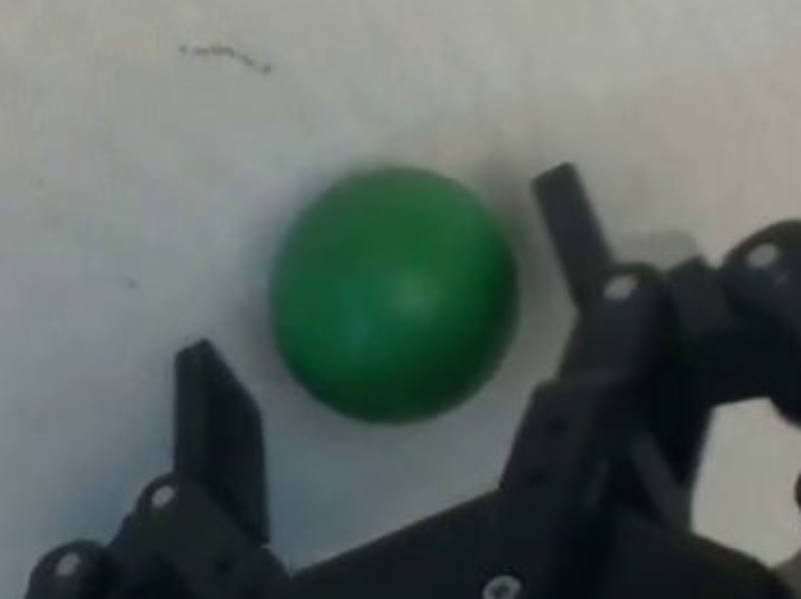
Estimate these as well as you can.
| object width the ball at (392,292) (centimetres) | 4.3 |
